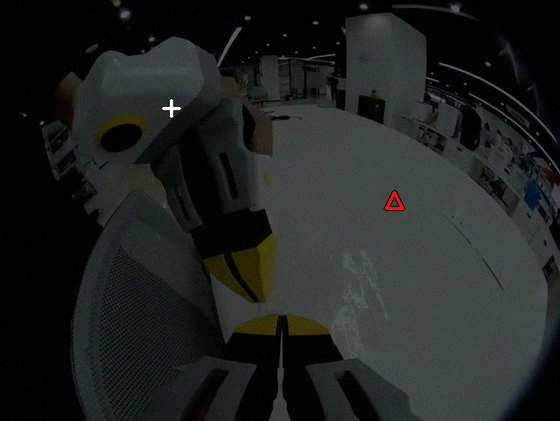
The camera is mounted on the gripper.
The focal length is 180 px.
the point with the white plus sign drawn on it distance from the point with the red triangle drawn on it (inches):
19.1
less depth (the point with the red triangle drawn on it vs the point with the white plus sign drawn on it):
point with the white plus sign drawn on it
